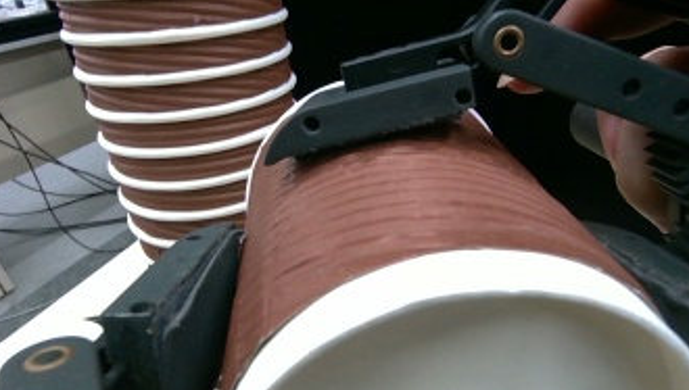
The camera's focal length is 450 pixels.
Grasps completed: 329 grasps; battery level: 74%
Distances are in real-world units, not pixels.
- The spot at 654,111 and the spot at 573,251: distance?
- 3.9 cm.
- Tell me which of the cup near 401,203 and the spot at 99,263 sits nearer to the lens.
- The cup near 401,203.
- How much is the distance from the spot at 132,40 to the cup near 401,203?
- 13.3 cm.
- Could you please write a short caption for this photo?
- A black gripper holds a brown paper cup beside a stack of similar cups.
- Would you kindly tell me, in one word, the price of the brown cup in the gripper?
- Unknown
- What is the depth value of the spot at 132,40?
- 15.9 cm.
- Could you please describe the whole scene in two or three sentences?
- A black gripper is holding a ridged, reddish-brown paper cup with a white rim, tilted so that its pale inside shows. Behind it on the left is a stack of similar brown cups with white rims. Part of a person's hand is visible at the upper right, and some dark cables run along the left side.
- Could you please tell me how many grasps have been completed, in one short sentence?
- 329 grasps have been completed.
